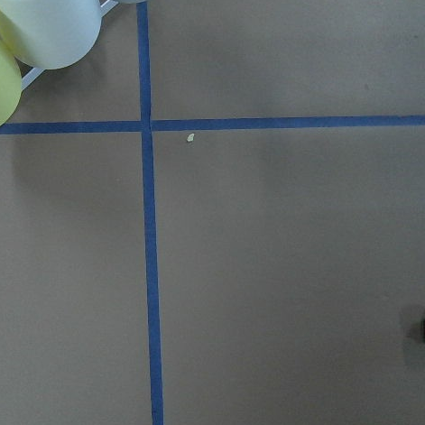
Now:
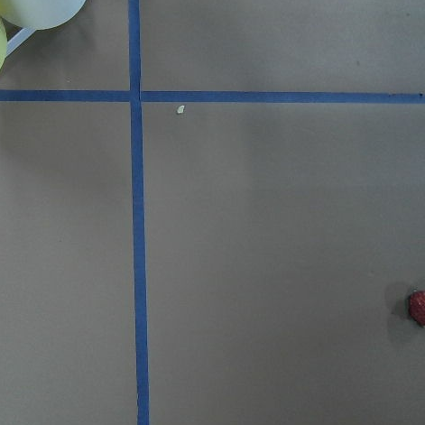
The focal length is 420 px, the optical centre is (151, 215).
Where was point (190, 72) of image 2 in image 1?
[199, 101]
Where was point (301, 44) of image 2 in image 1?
[309, 70]
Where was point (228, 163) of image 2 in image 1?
[238, 189]
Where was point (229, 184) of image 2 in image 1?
[240, 210]
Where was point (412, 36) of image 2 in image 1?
[421, 58]
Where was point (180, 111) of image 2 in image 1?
[189, 139]
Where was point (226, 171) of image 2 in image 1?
[236, 197]
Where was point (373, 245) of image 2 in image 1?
[386, 268]
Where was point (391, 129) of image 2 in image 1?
[401, 151]
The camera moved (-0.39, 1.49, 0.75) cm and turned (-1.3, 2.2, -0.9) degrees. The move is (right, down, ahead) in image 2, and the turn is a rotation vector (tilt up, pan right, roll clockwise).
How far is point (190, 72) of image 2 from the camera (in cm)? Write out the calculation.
Same point in image 1: (199, 101)
Lens distortion: small
Corrected for the turn = (199, 101) rotated by (1.3, -2.2, 0.9) degrees = (185, 92)
Parallax in y = 92 - 72 = 20 px
Pixels from centre = 92 - 215 = -123 px
Depth = (focal length · move down - pixels from centre · move ahead) / parallax = (420 · 1.49 - (-123) · 0.75) / 20 = (625.8 - (-92.25)) / 20 = 718.05 / 20 = 35.9 cm
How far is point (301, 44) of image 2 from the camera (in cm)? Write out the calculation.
Same point in image 1: (309, 70)
Lens distortion: small
Corrected for the turn = (309, 70) rotated by (1.3, -2.2, 0.9) degrees = (294, 64)
Parallax in y = 64 - 44 = 20 px
Pixels from centre = 64 - 215 = -151 px
Depth = (focal length · move down - pixels from centre · move ahead) / parallax = (420 · 1.49 - (-151) · 0.75) / 20 = (625.8 - (-113.25)) / 20 = 739.05 / 20 = 37.0 cm
